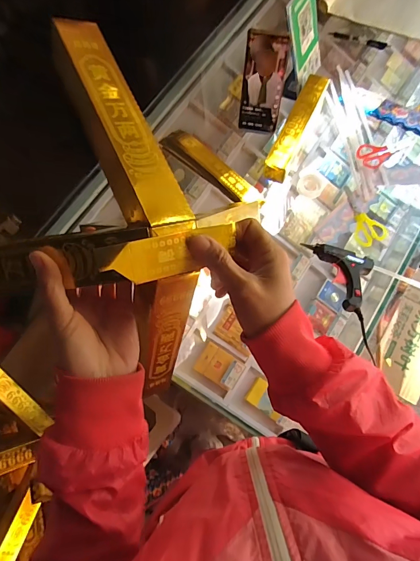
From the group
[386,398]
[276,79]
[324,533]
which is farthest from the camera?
[276,79]

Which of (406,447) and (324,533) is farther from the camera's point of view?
(406,447)

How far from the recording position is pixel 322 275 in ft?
2.494

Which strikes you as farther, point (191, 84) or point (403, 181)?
point (191, 84)

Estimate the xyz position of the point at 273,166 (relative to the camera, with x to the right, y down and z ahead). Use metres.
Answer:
(0.115, -0.202, 0.640)

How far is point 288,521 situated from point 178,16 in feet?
4.383

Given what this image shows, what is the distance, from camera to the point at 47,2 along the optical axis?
57.01 inches

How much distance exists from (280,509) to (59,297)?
0.233m

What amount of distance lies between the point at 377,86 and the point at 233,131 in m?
0.411

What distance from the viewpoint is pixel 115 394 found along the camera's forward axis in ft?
0.926

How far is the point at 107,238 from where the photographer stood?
281 millimetres

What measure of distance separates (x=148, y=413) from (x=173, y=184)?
2.376 feet

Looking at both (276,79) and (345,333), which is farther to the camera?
(345,333)

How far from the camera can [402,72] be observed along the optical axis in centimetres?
91.9

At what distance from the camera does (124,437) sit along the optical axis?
0.277m

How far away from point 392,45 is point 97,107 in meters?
0.951

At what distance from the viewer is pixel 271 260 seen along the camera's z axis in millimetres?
289

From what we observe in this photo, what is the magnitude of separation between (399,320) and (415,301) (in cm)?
6.0

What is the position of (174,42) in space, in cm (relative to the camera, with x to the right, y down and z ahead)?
(-11.7, -76.8, 119.2)

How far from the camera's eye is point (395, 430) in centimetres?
27.1

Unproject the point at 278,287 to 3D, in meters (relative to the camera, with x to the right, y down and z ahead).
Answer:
(0.056, 0.007, 0.281)

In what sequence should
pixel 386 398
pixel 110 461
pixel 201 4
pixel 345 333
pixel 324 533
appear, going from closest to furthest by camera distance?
pixel 324 533 → pixel 110 461 → pixel 386 398 → pixel 345 333 → pixel 201 4

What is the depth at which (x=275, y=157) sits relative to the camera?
637 millimetres
